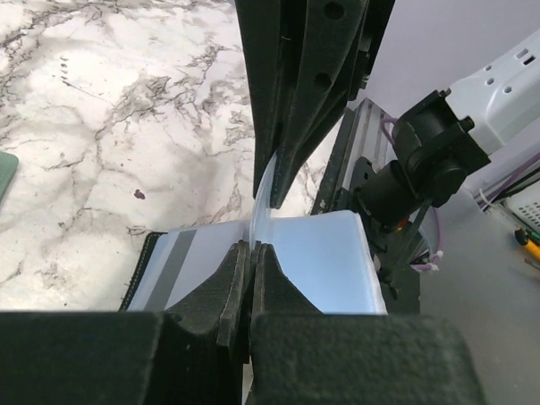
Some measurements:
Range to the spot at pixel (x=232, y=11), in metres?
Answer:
0.583m
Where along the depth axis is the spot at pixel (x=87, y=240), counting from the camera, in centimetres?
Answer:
22.8cm
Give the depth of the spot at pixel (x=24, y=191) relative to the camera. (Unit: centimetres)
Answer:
22.4cm
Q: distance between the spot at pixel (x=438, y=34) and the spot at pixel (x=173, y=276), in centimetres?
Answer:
58.1cm
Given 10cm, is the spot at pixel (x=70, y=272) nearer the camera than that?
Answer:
no
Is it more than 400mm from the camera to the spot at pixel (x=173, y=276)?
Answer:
no
